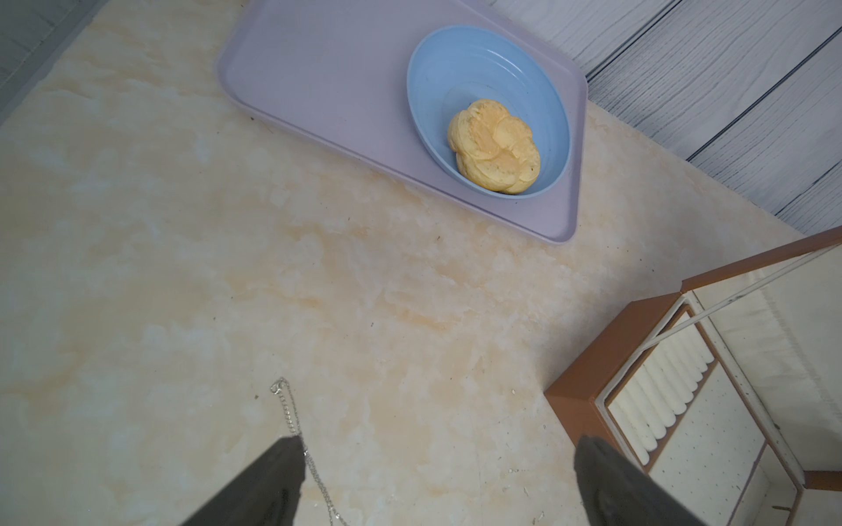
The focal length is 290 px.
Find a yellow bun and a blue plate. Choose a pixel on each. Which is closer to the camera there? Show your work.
Yellow bun: pixel (489, 137), depth ≈ 28.4 cm
Blue plate: pixel (466, 64), depth ≈ 33.4 cm
Compare the depths: 28.4 < 33.4
Answer: yellow bun
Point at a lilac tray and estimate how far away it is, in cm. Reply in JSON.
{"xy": [314, 61], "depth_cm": 28.1}
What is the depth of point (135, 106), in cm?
22.7
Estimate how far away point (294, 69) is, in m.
0.273
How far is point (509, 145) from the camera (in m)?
0.297
